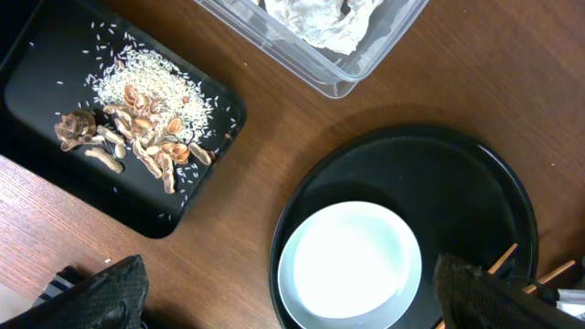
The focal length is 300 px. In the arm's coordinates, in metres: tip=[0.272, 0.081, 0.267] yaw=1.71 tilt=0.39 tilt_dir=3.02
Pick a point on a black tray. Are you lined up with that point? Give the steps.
Black tray: pixel (419, 169)
Going straight down, the gripper lands at: (269, 173)
Gap right in the image ≈ 0.196 m
Gap up in the image ≈ 0.005 m
Image right, in the arm's axes = (cos(yaw), sin(yaw)) = (cos(1.71), sin(1.71)) = (-0.139, 0.990)
Image up, in the arm's axes = (-sin(yaw), cos(yaw)) = (-0.990, -0.139)
Move = gap right × image right + gap up × image up = 0.196 × (-0.139, 0.990) + 0.005 × (-0.990, -0.139) = (-0.032, 0.193) m
New position = tip + move = (0.272, 0.081) + (-0.032, 0.193) = (0.240, 0.274) m
Distance to move = √((-0.032)² + 0.193²) = 0.196 m
Lined up (within 0.02 m)? 0.196 ≥ 0.02, so no
